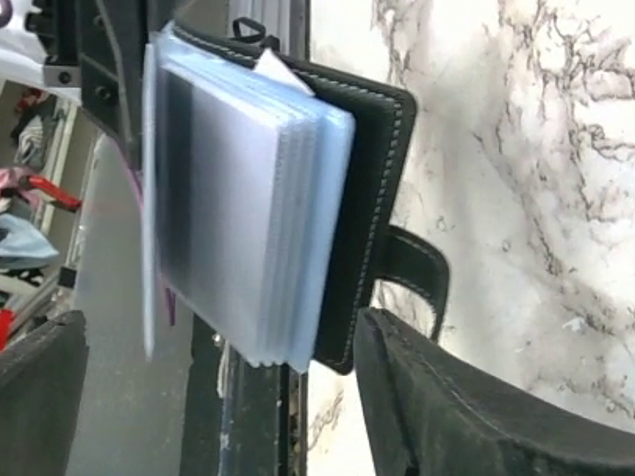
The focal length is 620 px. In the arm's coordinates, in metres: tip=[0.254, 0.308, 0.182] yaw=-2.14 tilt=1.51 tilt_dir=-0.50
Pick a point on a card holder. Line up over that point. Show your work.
Card holder: at (371, 252)
Where the gripper would land: (592, 440)
Gap right in the image ≈ 0.013 m (measured in the arm's xy plane; from this camera angle, the point appears left of the landing spot)
Gap up in the image ≈ 0.031 m
Image right, in the arm's axes = (cos(yaw), sin(yaw)) = (cos(-2.14), sin(-2.14)) = (-0.539, -0.842)
Image up, in the arm's axes = (-sin(yaw), cos(yaw)) = (0.842, -0.539)
Move = gap right × image right + gap up × image up = 0.013 × (-0.539, -0.842) + 0.031 × (0.842, -0.539) = (0.019, -0.028) m
Goal = tip + move = (0.254, 0.308) + (0.019, -0.028) = (0.273, 0.280) m
Distance to move = √(0.019² + (-0.028)²) = 0.034 m
Lined up to begin with (within 0.02 m)? 0.034 ≥ 0.02, so no
